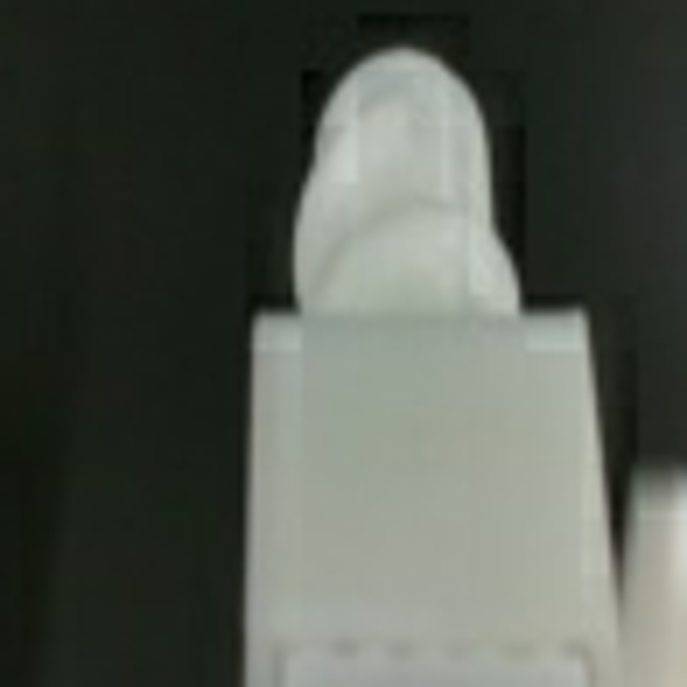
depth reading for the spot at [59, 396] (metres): 0.240
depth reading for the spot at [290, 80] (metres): 0.246
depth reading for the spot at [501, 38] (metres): 0.249
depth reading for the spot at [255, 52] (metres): 0.247
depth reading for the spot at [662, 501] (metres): 0.243
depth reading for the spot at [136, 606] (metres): 0.238
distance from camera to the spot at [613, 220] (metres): 0.248
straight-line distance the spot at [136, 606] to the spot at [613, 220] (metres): 0.116
